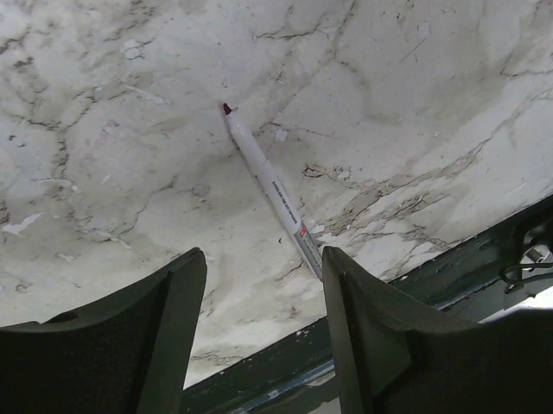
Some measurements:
In camera coordinates, the point at <453, 223> has a depth of 241 mm.
Out of the point at <269, 134> and the point at <257, 351>, closest to the camera is the point at <269, 134>.
Behind the point at <533, 53>, at a greater camera distance, sits the point at <214, 366>, by 74 mm.
The point at <154, 294> sits 91 mm from the camera.
The camera sees the point at <352, 272> at a depth of 111 mm.
A string stretched from the point at <214, 366> to the point at <154, 294> would measure 190 mm.
